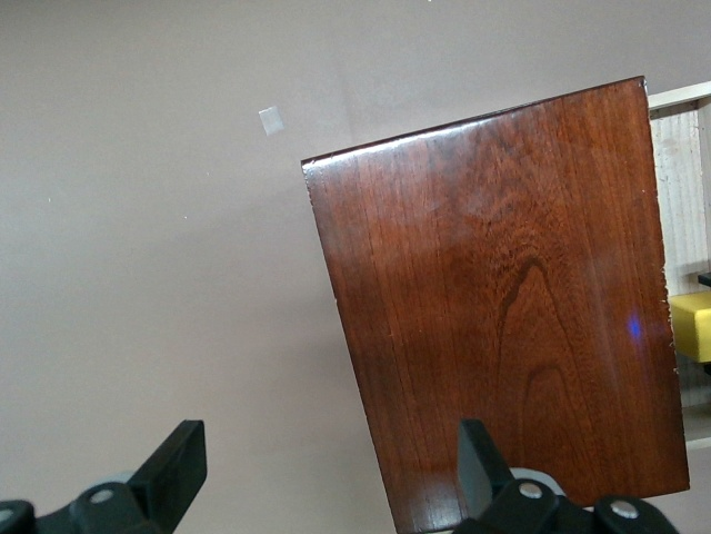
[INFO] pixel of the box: <500, 323>
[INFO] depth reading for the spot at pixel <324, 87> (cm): 51.3
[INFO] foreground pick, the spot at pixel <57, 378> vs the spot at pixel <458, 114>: spot at pixel <458, 114>
